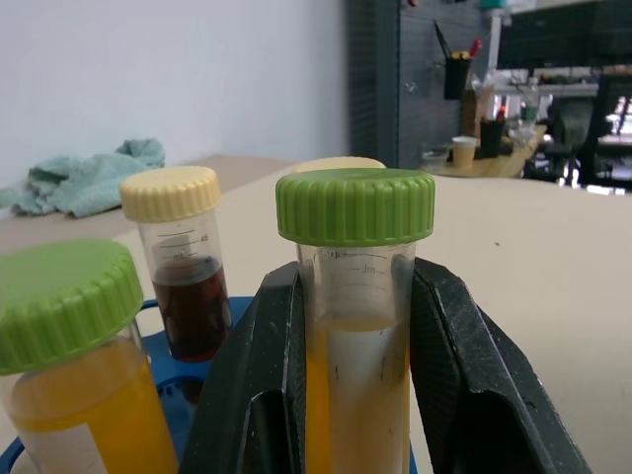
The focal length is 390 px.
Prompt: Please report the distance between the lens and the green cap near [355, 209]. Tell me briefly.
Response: The green cap near [355, 209] sits 7.1 cm from the camera.

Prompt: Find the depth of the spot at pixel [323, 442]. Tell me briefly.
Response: The spot at pixel [323, 442] sits 9.0 cm from the camera.

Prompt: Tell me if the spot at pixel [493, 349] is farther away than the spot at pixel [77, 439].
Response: No.

